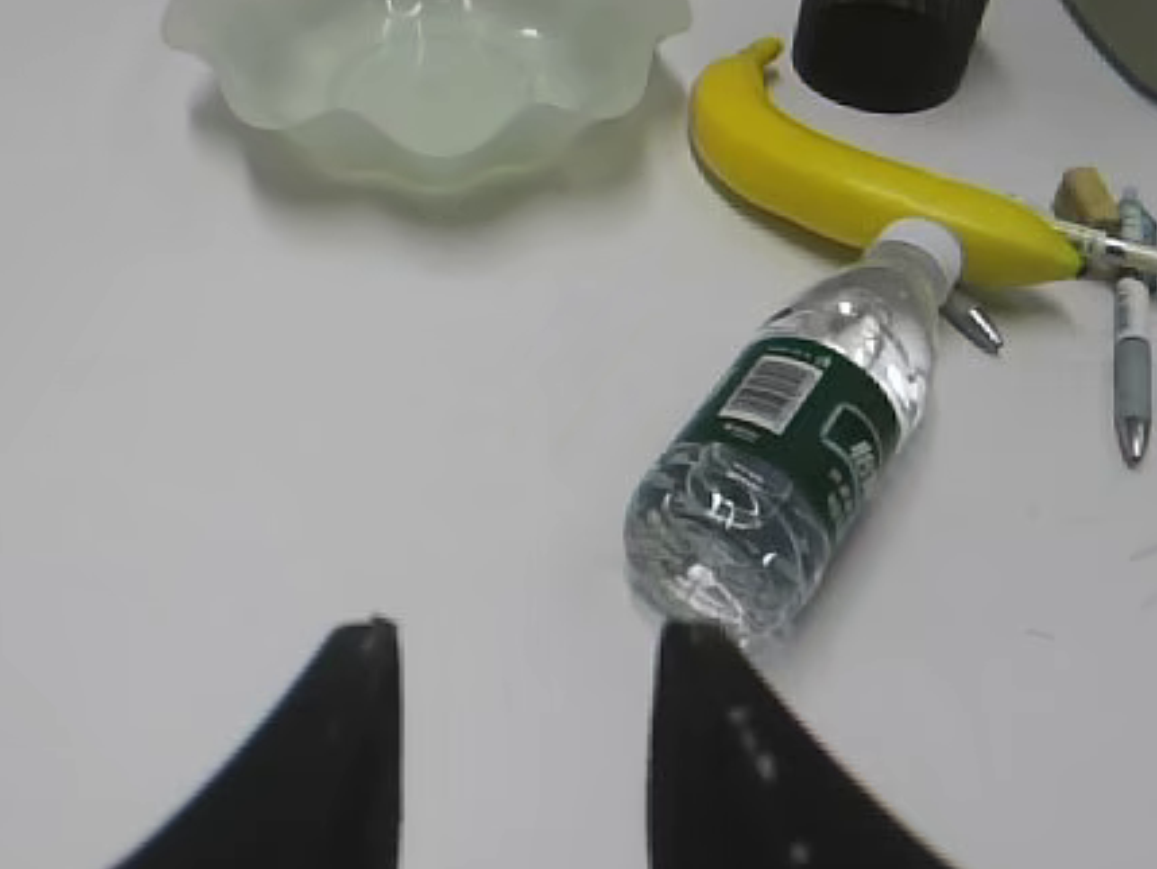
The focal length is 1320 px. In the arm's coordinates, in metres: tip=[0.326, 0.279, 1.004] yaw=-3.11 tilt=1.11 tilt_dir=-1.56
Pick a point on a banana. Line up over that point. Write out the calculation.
Banana: at (858, 174)
Going straight down, the gripper lands: below the image
Offset right in the image ≈ 0.140 m
Offset up in the image ≈ 0.336 m
Image right, in the arm's axes = (cos(yaw), sin(yaw)) = (cos(-3.11), sin(-3.11)) = (-1.000, -0.032)
Image up, in the arm's axes = (-sin(yaw), cos(yaw)) = (0.032, -1.000)
Move = offset right · image right + offset up · image up = 0.140 · (-1.000, -0.032) + 0.336 · (0.032, -1.000) = (-0.129, -0.340) m
New position = tip + move = (0.326, 0.279) + (-0.129, -0.340) = (0.197, -0.061) m
Distance to move = √((-0.129)² + (-0.340)²) = 0.364 m
Lined up before the move (within 0.02 m)? 0.364 ≥ 0.02, so no
